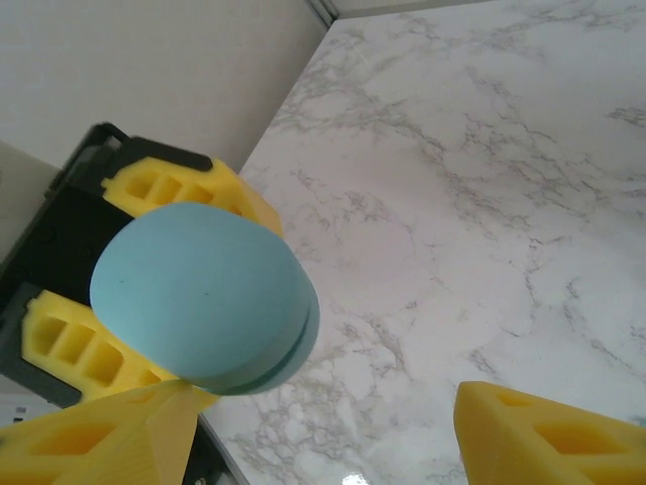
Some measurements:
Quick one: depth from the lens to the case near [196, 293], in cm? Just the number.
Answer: 9.1
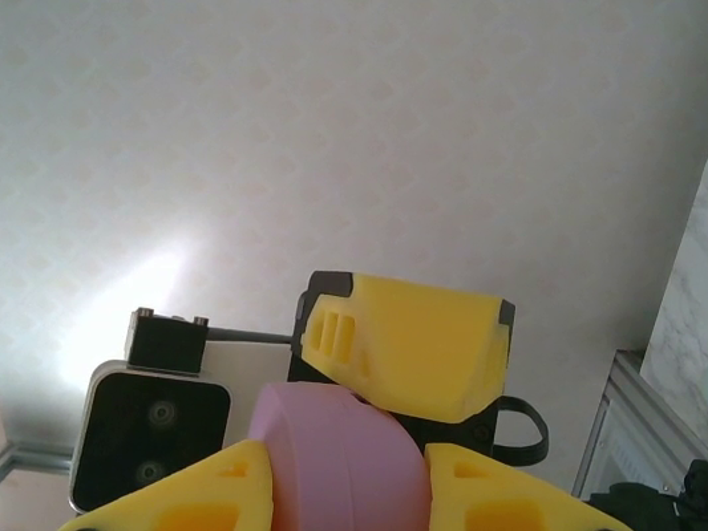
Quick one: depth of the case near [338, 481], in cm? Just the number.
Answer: 7.4
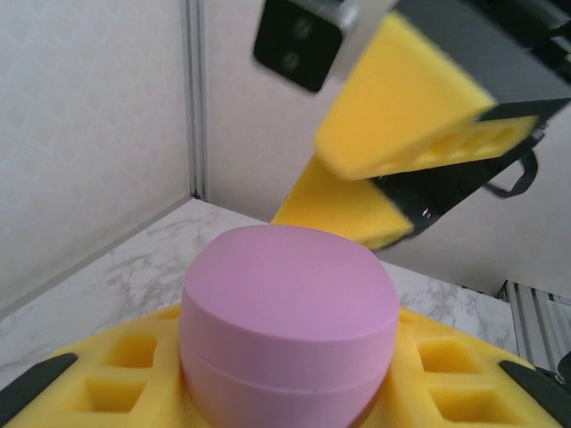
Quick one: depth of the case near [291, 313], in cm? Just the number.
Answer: 4.9
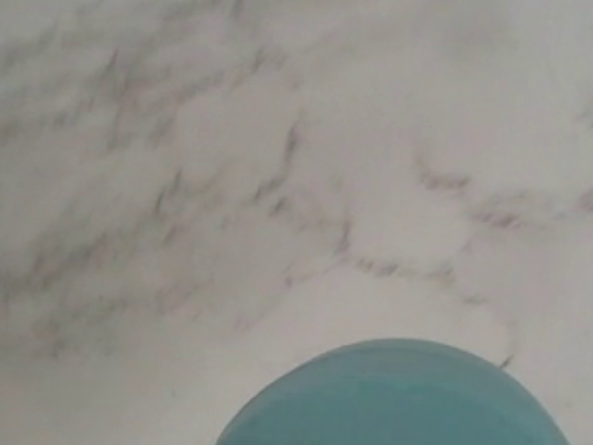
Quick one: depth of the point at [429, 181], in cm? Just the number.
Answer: 26.1
